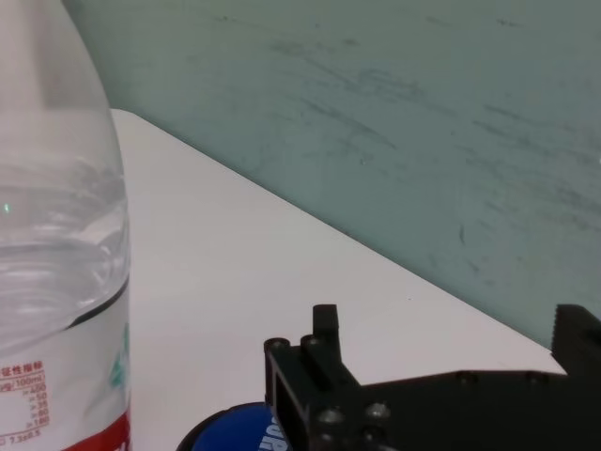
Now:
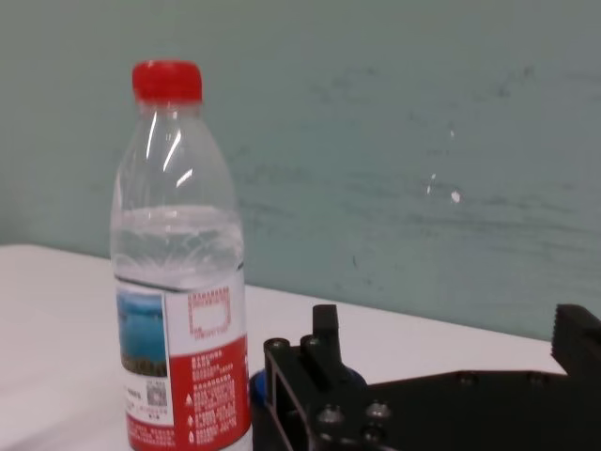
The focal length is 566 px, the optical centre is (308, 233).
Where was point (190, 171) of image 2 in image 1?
out of view
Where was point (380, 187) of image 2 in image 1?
[527, 138]
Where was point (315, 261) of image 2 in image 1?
[411, 218]
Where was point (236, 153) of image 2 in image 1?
[342, 45]
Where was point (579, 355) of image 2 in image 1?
on the gripper
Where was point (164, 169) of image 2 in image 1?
out of view
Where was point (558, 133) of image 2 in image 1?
out of view
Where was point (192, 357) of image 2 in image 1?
out of view
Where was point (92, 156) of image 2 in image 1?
[193, 19]
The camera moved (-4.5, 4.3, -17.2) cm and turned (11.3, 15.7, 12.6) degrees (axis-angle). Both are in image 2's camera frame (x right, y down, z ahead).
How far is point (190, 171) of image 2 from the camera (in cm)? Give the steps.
Same point in image 1: out of view, so can't triangulate
Estimated depth ≈ 26.8 cm
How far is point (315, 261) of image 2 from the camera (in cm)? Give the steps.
Same point in image 1: (411, 218)
Lens distortion: small
With the camera's turn undone = (411, 218) rotated by (-11.3, -15.7, -12.6) degrees = (262, 325)
Shift in y = 325 - 261 = 64 px
Pixels from centre = 325 - 233 = 92 px
Depth = (focal length * move down - pixels from centre * move ahead) / shift = (566 * 4.3 - 92 * (-17.2)) / 64 = (2433.8 - (-1582.4)) / 64 = 4016.2 / 64 = 62.8 cm
